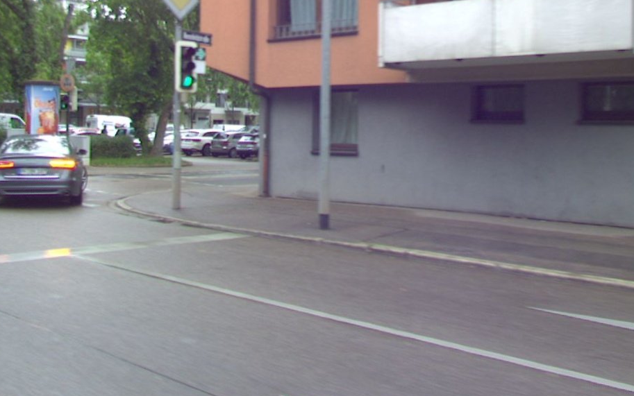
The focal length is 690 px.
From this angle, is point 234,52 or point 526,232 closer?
point 526,232

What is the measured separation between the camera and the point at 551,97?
11.5 meters

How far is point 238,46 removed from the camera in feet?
50.1

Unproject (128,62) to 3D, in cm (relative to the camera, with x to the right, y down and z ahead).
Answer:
(-961, -674, 3467)

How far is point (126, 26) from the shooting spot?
100ft

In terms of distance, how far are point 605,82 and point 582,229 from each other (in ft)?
7.68

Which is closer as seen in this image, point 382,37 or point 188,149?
point 382,37

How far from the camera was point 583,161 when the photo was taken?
443 inches

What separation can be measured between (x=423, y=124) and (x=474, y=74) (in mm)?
1542

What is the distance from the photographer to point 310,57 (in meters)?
14.0

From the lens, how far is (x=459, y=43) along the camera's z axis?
10.9 m

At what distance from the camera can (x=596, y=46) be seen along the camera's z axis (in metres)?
9.68

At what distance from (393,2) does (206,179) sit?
14.1 m

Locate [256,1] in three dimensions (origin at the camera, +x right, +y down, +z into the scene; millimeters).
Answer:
(-1327, -4205, 14818)

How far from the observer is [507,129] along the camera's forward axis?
11983 millimetres

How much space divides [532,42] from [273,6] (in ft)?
21.1

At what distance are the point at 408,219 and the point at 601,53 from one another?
406cm

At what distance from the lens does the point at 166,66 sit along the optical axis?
33.1 meters

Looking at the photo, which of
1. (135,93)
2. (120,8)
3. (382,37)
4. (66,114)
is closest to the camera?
(382,37)

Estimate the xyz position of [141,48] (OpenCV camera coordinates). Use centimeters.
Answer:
(-889, -731, 3430)

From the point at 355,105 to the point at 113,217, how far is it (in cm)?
539

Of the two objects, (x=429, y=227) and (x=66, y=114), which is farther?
(x=66, y=114)

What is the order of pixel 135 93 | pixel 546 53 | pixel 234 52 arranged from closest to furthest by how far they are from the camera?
pixel 546 53
pixel 234 52
pixel 135 93
